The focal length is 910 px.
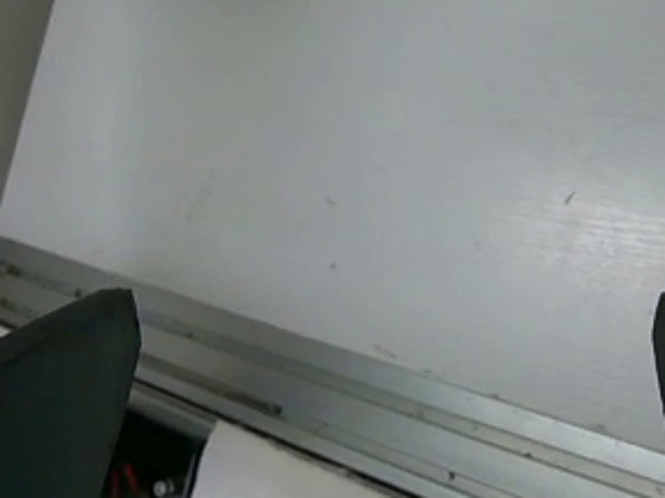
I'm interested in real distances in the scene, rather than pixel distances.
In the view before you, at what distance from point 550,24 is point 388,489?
268mm

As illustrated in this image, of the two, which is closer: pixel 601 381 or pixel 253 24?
pixel 601 381

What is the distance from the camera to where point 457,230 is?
494mm

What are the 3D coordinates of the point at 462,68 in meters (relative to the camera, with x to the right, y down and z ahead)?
(0.074, -0.103, 0.507)

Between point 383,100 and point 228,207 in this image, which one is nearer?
point 383,100

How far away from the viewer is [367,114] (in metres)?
0.55

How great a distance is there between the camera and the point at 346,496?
0.51m

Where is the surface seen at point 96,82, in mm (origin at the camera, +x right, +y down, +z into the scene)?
(-191, -136, 755)

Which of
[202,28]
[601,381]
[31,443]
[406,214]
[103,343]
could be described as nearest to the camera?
[31,443]

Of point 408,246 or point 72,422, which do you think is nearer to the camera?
point 72,422

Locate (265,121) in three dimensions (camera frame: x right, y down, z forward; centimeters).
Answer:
(-4.4, -8.5, 61.1)

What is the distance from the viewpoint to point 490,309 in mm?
474

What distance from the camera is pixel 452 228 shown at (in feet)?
1.63

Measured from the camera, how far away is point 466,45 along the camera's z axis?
50.8 centimetres

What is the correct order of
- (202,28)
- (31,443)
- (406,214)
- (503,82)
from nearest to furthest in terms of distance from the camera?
(31,443) → (503,82) → (406,214) → (202,28)

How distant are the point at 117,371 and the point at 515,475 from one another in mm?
343

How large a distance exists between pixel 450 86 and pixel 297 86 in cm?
12.3

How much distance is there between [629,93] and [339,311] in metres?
0.21

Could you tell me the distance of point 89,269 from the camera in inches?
28.33

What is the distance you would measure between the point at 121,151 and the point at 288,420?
10.63 inches

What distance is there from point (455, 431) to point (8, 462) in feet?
1.28

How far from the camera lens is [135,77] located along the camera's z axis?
718mm

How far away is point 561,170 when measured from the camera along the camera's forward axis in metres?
0.46
